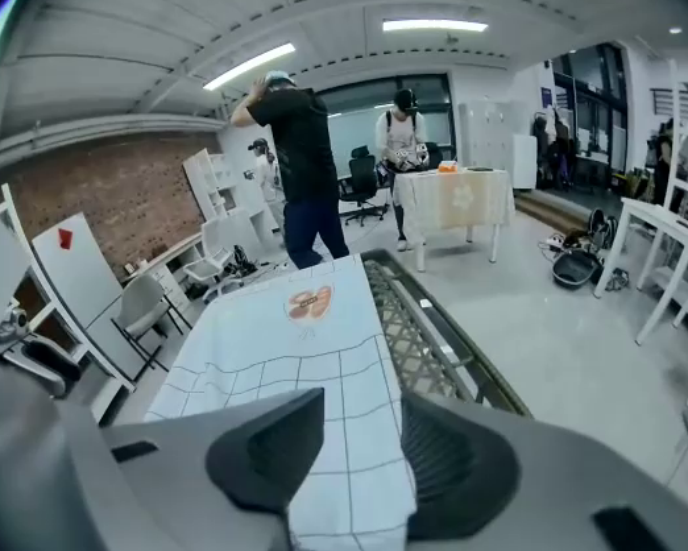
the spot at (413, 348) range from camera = 29 cm
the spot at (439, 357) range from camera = 27 cm
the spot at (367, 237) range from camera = 266 cm
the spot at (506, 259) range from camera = 150 cm
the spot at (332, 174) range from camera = 108 cm
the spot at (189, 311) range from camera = 206 cm
